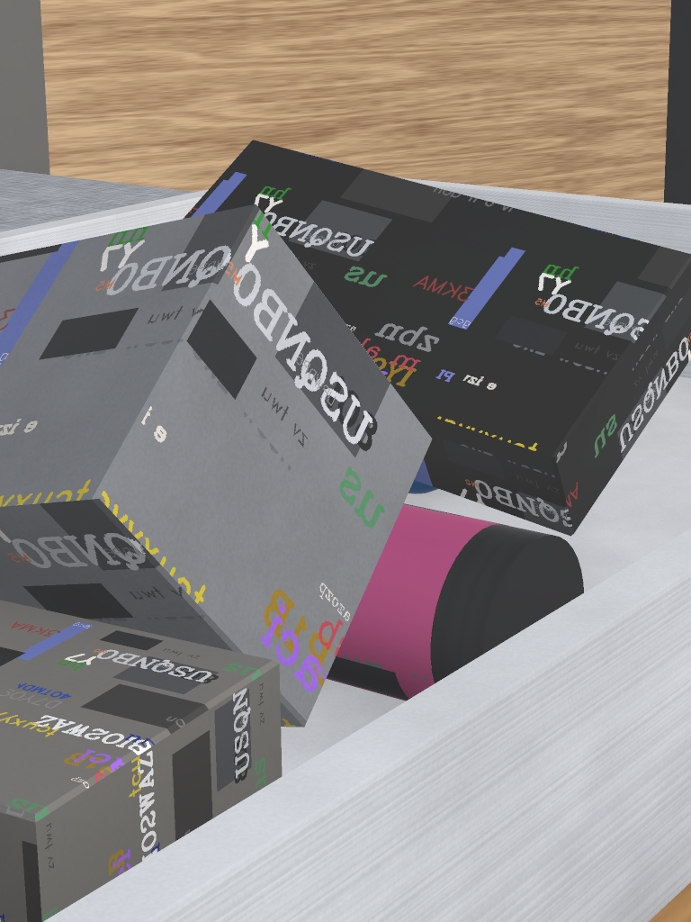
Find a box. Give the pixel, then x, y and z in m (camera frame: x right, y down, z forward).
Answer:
(485, 323), at (0.043, -0.042, 0.579)

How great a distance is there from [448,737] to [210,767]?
3.9 cm

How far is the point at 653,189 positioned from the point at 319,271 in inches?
179.71

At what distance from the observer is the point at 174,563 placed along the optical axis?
13.51 inches

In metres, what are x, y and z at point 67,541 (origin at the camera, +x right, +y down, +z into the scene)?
(-0.051, 0.015, 0.345)

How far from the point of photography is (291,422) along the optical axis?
14.62 inches

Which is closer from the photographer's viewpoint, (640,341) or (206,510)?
(206,510)

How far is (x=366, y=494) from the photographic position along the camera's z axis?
388mm

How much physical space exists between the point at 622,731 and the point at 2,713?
4.86 inches

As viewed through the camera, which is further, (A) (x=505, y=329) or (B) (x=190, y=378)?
(A) (x=505, y=329)

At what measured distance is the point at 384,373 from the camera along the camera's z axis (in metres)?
0.576

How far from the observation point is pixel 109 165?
165.60 inches

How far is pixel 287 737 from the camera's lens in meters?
0.472

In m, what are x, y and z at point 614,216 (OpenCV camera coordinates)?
(0.115, -0.105, 0.811)

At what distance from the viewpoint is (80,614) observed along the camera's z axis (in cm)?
36.7

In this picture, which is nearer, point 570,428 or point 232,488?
point 232,488

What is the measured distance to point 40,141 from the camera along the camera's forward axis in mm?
2079

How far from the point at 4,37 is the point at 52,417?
1743 millimetres
